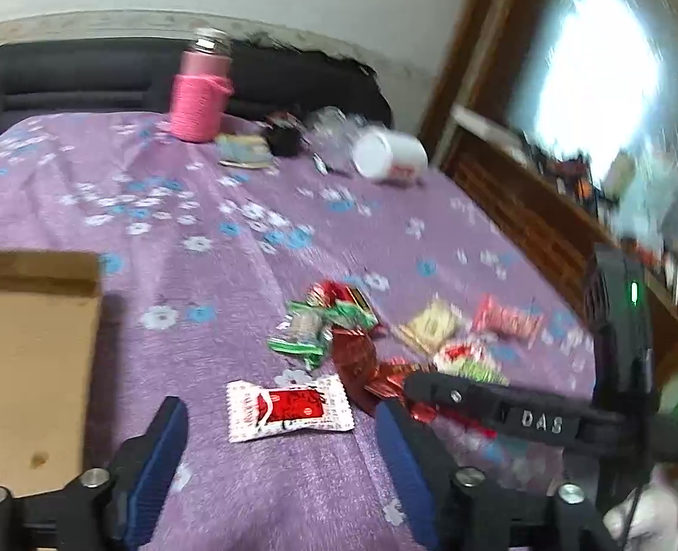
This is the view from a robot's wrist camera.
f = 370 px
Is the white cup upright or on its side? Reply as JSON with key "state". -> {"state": "on its side"}
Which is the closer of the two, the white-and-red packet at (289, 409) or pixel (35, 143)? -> white-and-red packet at (289, 409)
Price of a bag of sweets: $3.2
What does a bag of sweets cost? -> A bag of sweets costs $3.2.
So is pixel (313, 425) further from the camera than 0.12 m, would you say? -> Yep.
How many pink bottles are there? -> Just one.
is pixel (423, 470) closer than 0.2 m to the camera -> Yep.
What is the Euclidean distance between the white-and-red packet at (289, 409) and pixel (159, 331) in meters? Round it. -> 0.11
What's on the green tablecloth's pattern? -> The cloth is purple, with white and blue flowers.
